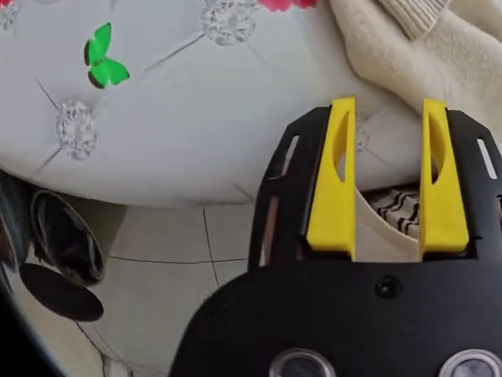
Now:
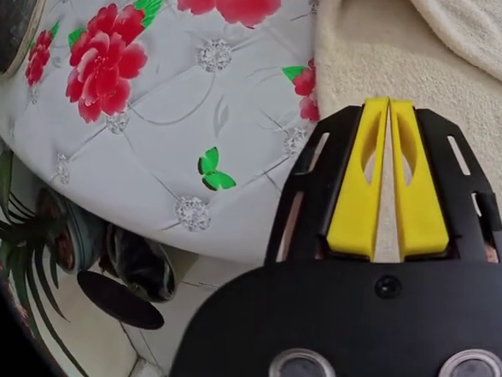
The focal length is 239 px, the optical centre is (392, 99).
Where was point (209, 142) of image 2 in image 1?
[102, 16]
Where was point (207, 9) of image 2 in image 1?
out of view
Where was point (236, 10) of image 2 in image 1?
out of view
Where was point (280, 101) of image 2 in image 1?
out of view
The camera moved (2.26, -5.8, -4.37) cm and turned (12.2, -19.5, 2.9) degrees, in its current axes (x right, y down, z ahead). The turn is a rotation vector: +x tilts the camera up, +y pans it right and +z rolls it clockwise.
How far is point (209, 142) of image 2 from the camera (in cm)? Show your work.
Match in image 1: (102, 16)
Lens distortion: too large to triangulate
Estimated depth ≈ 17.8 cm
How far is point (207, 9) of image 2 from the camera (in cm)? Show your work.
Match in image 1: out of view, so can't triangulate
Estimated depth ≈ 19.7 cm
